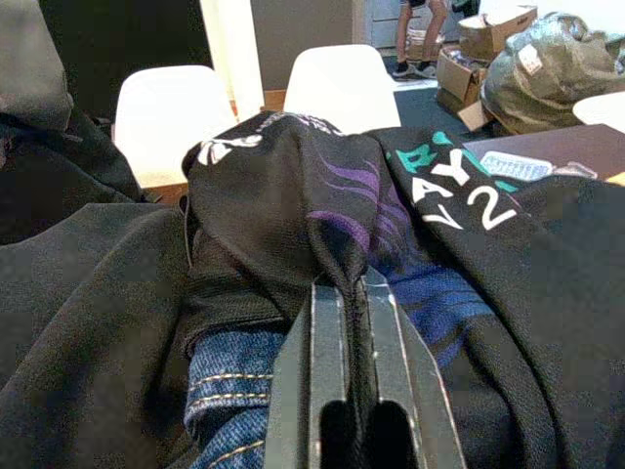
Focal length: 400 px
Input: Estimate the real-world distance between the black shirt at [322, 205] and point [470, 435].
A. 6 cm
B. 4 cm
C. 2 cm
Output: A
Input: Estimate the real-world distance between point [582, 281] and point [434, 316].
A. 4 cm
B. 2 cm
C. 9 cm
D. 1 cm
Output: A
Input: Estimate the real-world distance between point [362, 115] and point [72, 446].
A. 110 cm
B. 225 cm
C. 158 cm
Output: A
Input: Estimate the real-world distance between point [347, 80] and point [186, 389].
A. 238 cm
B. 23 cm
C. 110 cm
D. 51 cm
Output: C
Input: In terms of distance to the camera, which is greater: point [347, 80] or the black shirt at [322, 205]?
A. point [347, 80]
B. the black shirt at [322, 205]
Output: A
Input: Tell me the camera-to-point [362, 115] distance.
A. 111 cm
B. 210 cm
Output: A
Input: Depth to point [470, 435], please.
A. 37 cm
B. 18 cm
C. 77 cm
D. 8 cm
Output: D
